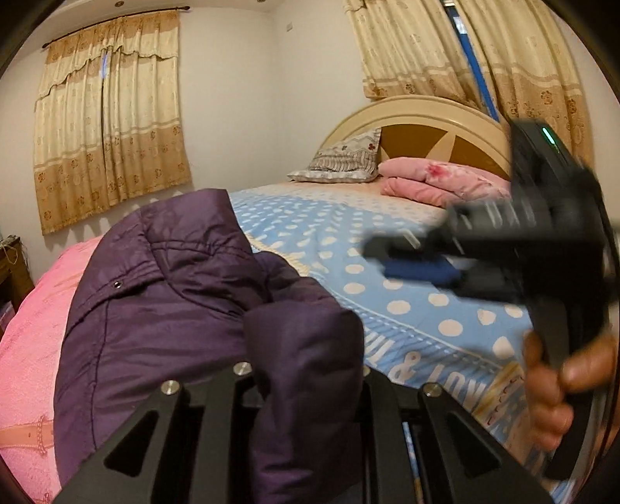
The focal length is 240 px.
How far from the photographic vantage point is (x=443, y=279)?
0.467ft

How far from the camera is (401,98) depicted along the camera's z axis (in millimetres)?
1168

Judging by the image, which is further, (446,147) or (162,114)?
(162,114)

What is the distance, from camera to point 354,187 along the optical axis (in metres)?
1.163

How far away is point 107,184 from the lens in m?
1.342

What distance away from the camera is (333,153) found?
5.047 feet

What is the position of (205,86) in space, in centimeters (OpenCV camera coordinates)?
(-90.4, -149.1, 160.5)

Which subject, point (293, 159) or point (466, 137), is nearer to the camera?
point (466, 137)

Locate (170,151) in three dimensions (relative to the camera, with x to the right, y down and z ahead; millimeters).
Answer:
(-1144, -858, 1622)

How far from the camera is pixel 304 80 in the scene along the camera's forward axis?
166.4 centimetres

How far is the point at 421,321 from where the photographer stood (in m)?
0.272

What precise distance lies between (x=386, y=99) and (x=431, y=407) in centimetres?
162.2

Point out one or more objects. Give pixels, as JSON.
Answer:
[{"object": "dark purple padded jacket", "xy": [162, 310]}, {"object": "pink quilt", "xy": [29, 330]}]

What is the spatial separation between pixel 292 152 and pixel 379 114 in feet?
3.354

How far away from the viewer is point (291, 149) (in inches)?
83.68

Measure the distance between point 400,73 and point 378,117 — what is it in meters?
0.354

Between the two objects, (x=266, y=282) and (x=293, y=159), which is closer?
(x=266, y=282)

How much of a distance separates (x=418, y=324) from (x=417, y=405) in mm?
221
